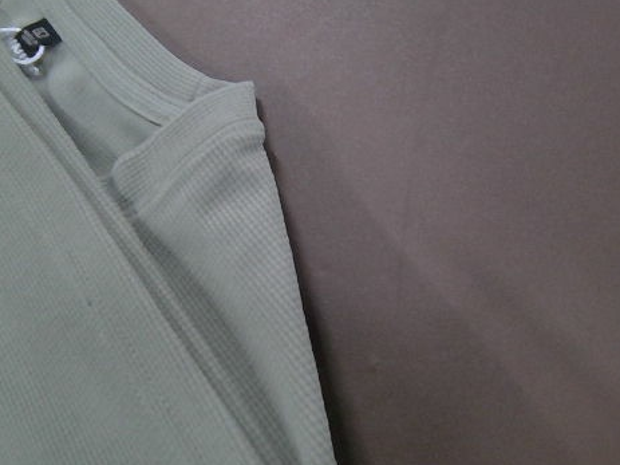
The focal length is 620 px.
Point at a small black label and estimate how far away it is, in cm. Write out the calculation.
Location: (38, 34)
Edges: (21, 44), (52, 29)
Span in the image = √((52 - 21)² + (44 - 29)²) = 34 px
Real span ≈ 1.4 cm
Depth = focal length × real span / span in the image = 620 × 1.4 / 34 = 25.5 cm
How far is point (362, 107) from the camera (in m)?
0.21
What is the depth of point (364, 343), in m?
0.20
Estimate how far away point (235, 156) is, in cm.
21.6
